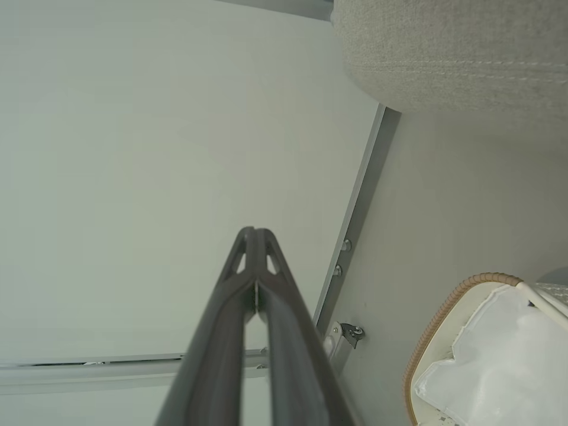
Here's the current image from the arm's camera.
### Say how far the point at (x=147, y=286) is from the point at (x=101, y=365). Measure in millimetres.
Somewhere around 305 mm.

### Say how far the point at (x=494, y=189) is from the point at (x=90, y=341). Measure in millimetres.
Somewhere around 1039 mm.

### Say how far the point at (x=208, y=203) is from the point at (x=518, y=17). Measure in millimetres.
Somewhere around 617 mm.

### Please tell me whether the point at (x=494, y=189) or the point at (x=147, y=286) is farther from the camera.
Probably the point at (x=147, y=286).

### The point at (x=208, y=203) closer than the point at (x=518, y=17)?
no

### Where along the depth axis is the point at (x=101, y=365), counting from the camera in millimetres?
Somewhere near 782 mm.

